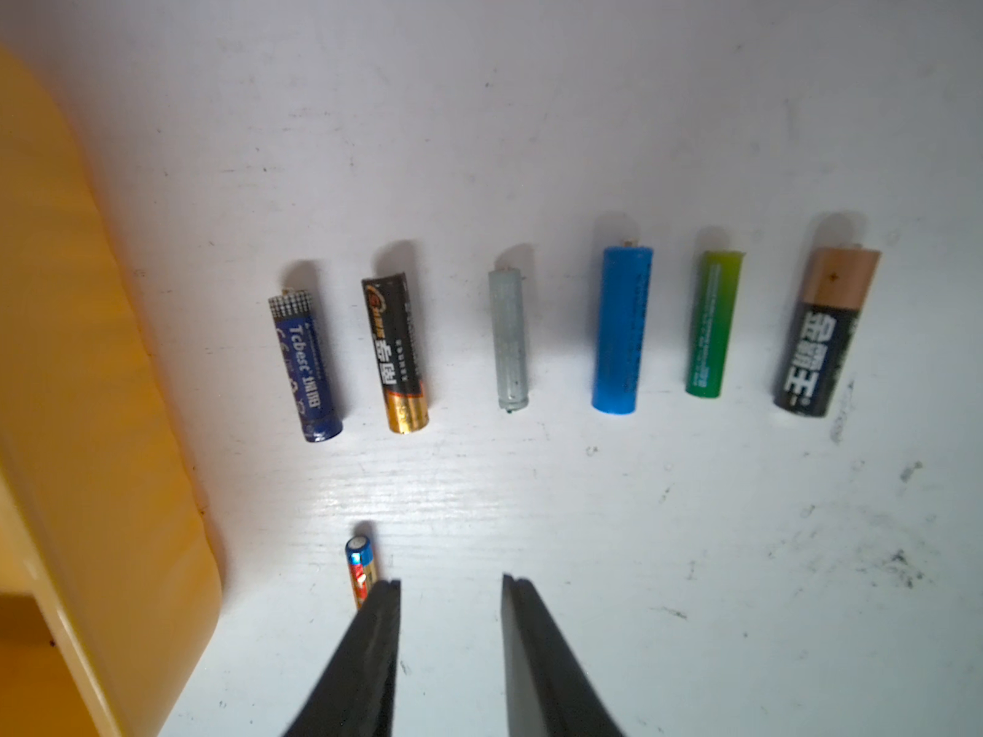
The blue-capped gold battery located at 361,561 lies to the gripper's left.
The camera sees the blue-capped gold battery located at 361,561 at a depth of 156 mm.
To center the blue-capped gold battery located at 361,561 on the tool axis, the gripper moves 32 mm left and 44 mm down.
